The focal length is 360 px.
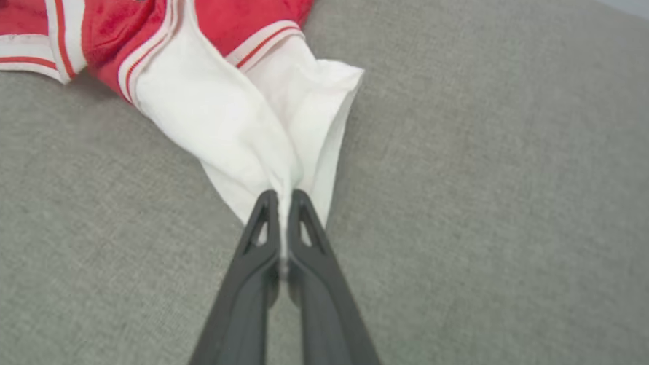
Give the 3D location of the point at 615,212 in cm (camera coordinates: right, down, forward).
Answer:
(15.0, 1.6, 19.9)

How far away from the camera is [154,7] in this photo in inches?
6.18

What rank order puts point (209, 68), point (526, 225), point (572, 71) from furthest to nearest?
point (572, 71), point (526, 225), point (209, 68)

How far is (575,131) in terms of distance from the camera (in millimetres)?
219

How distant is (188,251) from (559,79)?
246 millimetres

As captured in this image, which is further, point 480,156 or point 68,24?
point 480,156

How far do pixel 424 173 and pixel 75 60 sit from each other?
0.182 m

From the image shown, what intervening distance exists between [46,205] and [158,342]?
3.38 inches

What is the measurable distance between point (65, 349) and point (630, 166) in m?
0.302

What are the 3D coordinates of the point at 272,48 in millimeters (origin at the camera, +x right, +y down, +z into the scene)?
(-28, -71, 185)

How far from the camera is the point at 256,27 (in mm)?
193

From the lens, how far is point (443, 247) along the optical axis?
6.84 inches

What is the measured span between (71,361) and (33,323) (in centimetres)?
2.5

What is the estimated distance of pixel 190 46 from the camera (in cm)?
14.5

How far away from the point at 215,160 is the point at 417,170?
0.105 meters

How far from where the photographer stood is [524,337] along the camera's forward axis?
163 millimetres

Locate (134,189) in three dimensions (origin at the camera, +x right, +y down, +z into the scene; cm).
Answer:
(-9.2, 0.3, 16.2)

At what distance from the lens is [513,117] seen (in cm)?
21.6

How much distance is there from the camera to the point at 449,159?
19.5cm

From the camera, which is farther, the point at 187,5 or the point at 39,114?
the point at 39,114

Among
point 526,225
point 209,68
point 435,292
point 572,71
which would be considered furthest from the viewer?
point 572,71

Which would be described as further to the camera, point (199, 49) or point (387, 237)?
point (387, 237)

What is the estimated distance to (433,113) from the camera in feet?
0.679
